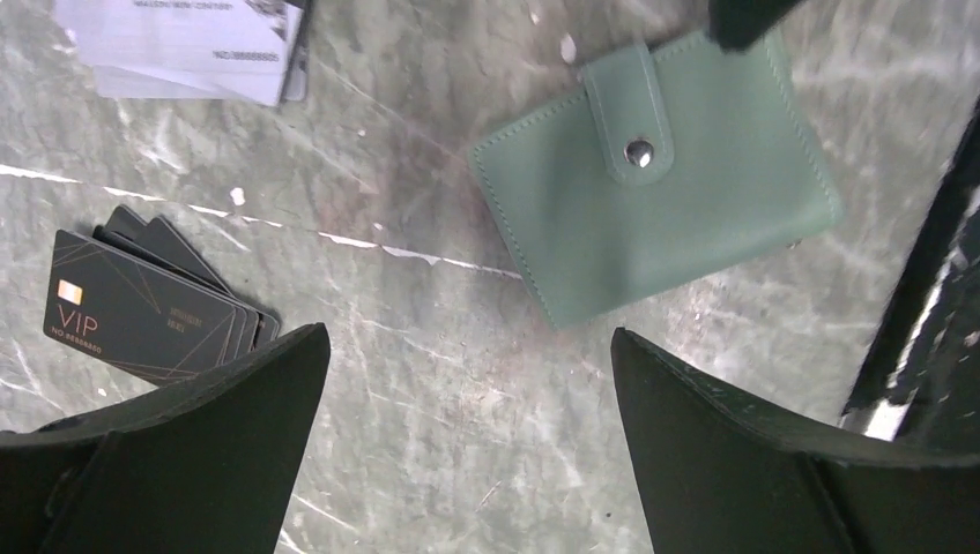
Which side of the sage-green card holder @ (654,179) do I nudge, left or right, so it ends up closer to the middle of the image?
Right.
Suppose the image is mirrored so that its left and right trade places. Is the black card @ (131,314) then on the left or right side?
Right.
